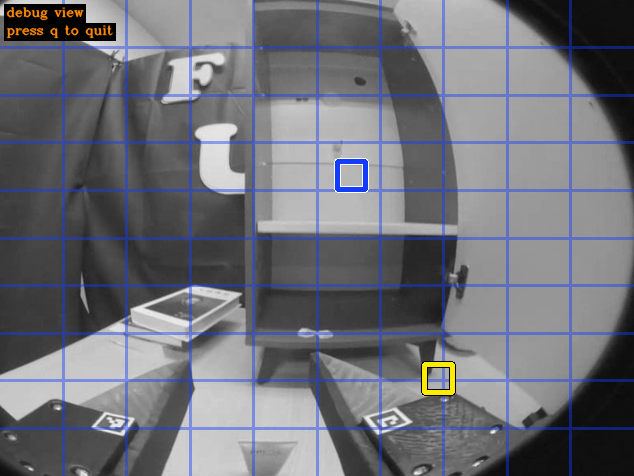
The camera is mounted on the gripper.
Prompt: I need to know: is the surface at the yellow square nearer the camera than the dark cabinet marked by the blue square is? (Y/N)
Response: Y

